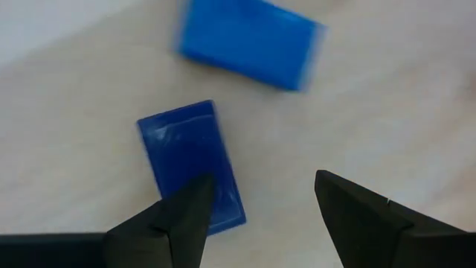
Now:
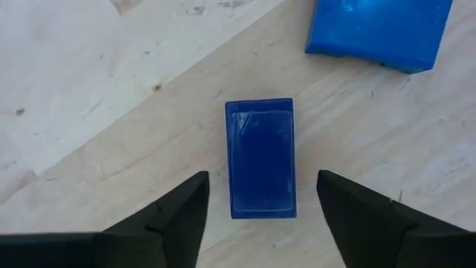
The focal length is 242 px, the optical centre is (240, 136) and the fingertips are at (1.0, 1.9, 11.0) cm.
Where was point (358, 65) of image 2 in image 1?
[236, 74]
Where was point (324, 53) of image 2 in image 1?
[200, 60]
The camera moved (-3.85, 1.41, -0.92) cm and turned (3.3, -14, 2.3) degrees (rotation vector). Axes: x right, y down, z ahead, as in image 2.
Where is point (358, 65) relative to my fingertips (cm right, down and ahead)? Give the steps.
Match in image 1: (236, 74)
Lens distortion: small
Corrected for the turn = (236, 74) rotated by (-3.3, 14, -2.3) degrees = (293, 86)
Shift in x = 293 - 358 = -65 px
Pixels from centre = 293 - 240 = 53 px
Depth = (focal length * move right - pixels from centre * move ahead) / shift = (242 * (-3.85) - 53 * (-0.92)) / (-65) = (-931.7 - (-48.76)) / (-65) = -882.94 / (-65) = 13.6 cm
Right of the camera = (x - centre x) * depth / focal length = (358 - 240) * 13.6 / 242 = 6.6 cm
Down from the camera = (y - centre y) * depth / focal length = (65 - 136) * 13.6 / 242 = -4.0 cm
From the fingertips = (right, down, depth) - fingertips = (6.6, -4.0, 13.6) - (1.0, 1.9, 11.0) = (5.6, -5.9, 2.6) cm
Between the fingers? no
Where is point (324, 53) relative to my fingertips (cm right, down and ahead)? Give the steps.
Match in image 1: (200, 60)
Lens distortion: small
Corrected for the turn = (200, 60) rotated by (-3.3, 14, -2.3) degrees = (257, 76)
Shift in x = 257 - 324 = -67 px
Pixels from centre = 257 - 240 = 17 px
Depth = (focal length * move right - pixels from centre * move ahead) / shift = (242 * (-3.85) - 17 * (-0.92)) / (-67) = (-931.7 - (-15.64)) / (-67) = -916.06 / (-67) = 13.7 cm
Right of the camera = (x - centre x) * depth / focal length = (324 - 240) * 13.7 / 242 = 4.8 cm
Down from the camera = (y - centre y) * depth / focal length = (53 - 136) * 13.7 / 242 = -4.7 cm
From the fingertips = (right, down, depth) - fingertips = (4.8, -4.7, 13.7) - (1.0, 1.9, 11.0) = (3.8, -6.6, 2.7) cm
Between the fingers? no
